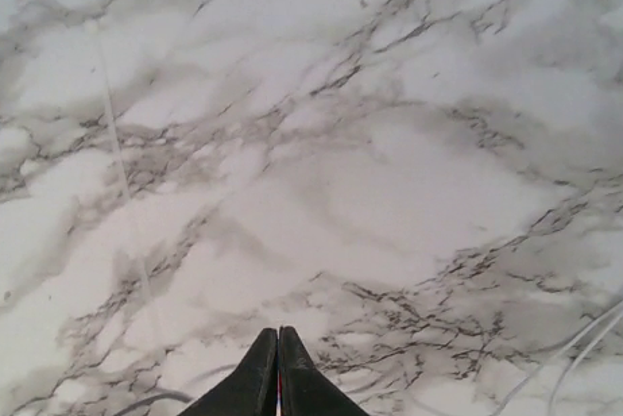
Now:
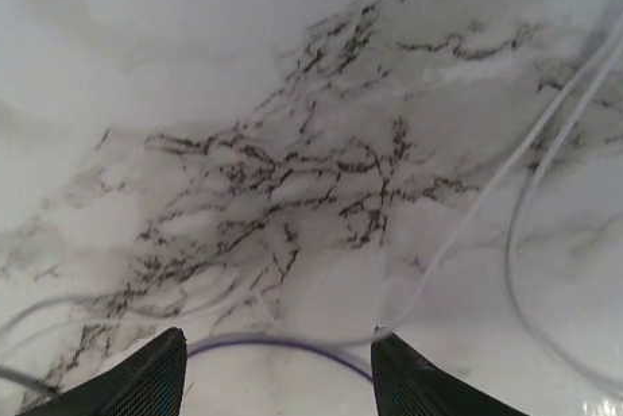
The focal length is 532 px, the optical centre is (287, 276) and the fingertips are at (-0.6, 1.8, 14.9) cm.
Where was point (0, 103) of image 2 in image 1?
[257, 239]
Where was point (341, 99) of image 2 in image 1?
[468, 292]
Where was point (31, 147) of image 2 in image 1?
[267, 269]
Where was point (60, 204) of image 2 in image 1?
[275, 306]
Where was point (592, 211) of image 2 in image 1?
[603, 392]
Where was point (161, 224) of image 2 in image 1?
[338, 335]
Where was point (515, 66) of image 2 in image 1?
[570, 301]
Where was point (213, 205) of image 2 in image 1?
[375, 332]
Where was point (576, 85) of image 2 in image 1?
[603, 320]
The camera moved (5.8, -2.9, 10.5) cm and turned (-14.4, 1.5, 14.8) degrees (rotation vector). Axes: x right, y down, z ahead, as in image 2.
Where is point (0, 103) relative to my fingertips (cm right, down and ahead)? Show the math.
In image 1: (257, 239)
Lens distortion: small
Corrected for the turn = (257, 239) rotated by (14.4, -1.5, -14.8) degrees = (215, 112)
Disparity in x = 215 - 0 = 215 px
Pixels from centre = 215 - 287 = -72 px
Depth = (focal length * move right - pixels from centre * move ahead) / disparity = (532 * 5.8 - (-72) * 10.5) / 215 = (3085.6 - (-756)) / 215 = 3841.6 / 215 = 17.9 cm
Right of the camera ≈ -9.8 cm
Down from the camera ≈ -5.9 cm
From the fingertips = (right, down, depth) - fingertips = (-9.8, -5.9, 17.9) - (-0.6, 1.8, 14.9) = (-9.2, -7.7, 3.0) cm
Would the fingertips close on that exact spot? no
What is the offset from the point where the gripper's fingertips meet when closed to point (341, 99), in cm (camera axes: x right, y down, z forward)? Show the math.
In image 1: (468, 292)
Lens distortion: small
Corrected for the turn = (468, 292) rotated by (14.4, -1.5, -14.8) degrees = (439, 111)
Disparity in x = 439 - 341 = 98 px
Pixels from centre = 439 - 287 = 152 px
Depth = (focal length * move right - pixels from centre * move ahead) / disparity = (532 * 5.8 - 152 * 10.5) / 98 = (3085.6 - 1596) / 98 = 1489.6 / 98 = 15.2 cm
Right of the camera = (x - centre x) * depth / focal length = (341 - 287) * 15.2 / 532 = 1.5 cm
Down from the camera = (y - centre y) * depth / focal length = (99 - 276) * 15.2 / 532 = -5.1 cm
From the fingertips = (right, down, depth) - fingertips = (1.5, -5.1, 15.2) - (-0.6, 1.8, 14.9) = (2.1, -6.9, 0.3) cm
Would the fingertips close on that exact spot? no
